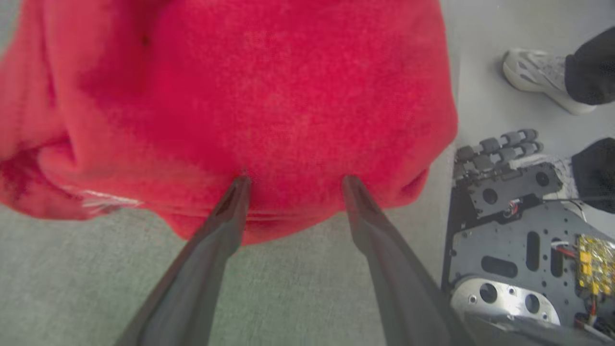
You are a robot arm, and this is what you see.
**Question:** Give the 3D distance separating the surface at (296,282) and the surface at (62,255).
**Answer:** 10.3 centimetres

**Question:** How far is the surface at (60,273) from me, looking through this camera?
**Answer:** 9.4 centimetres

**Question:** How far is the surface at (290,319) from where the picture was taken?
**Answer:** 11.0 centimetres

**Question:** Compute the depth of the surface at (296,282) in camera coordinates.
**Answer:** 11.4 centimetres

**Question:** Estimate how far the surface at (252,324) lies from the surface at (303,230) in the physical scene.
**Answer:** 4.8 centimetres

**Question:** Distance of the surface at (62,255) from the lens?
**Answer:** 9.5 centimetres

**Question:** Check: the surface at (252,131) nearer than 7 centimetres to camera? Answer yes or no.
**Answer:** No

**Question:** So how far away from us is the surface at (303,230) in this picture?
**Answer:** 11.9 centimetres

